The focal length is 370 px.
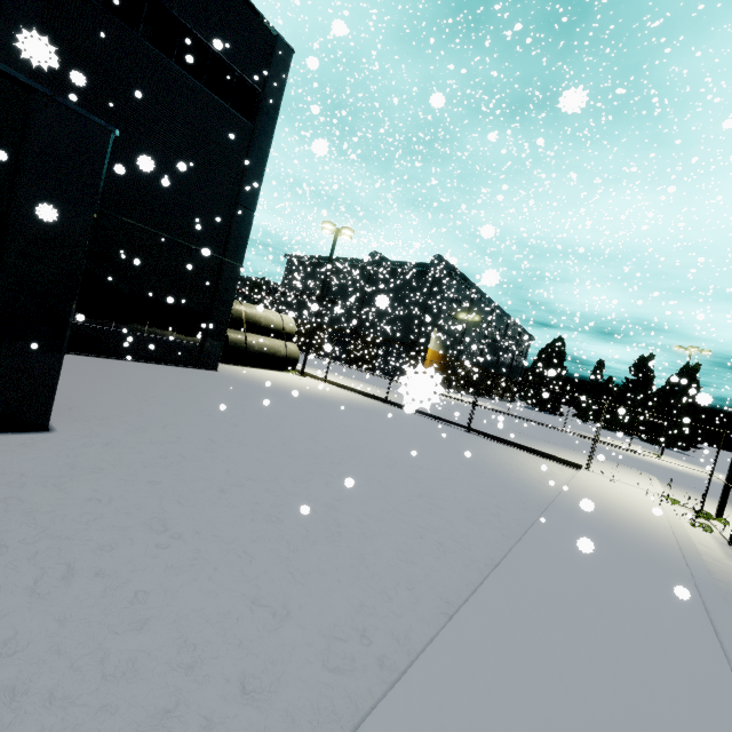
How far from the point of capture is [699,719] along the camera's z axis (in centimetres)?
326

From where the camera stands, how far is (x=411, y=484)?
8148 mm

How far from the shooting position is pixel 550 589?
15.9ft

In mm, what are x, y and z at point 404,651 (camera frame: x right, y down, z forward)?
(355, 2642, 3389)

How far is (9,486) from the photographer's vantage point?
4.34 metres

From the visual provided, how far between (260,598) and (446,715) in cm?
187

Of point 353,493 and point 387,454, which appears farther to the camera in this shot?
point 387,454

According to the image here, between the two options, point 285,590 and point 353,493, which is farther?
point 353,493

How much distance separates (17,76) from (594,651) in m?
9.94

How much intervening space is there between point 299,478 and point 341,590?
119 inches

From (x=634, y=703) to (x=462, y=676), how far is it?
5.30 ft

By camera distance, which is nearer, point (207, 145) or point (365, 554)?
point (365, 554)

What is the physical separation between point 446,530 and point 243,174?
16508mm

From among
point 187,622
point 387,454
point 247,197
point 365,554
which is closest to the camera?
point 187,622

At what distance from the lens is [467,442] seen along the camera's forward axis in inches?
606

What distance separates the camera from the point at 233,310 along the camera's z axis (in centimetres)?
2123

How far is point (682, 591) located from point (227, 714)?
453cm

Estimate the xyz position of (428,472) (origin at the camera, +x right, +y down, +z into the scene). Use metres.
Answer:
(1.60, 2.74, 9.37)

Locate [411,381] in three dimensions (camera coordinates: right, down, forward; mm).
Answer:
(190, 65, 1542)

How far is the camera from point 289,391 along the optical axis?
16.7 metres

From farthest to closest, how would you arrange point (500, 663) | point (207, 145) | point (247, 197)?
1. point (247, 197)
2. point (207, 145)
3. point (500, 663)

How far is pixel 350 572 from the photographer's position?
4355mm

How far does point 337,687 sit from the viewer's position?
2.84 metres
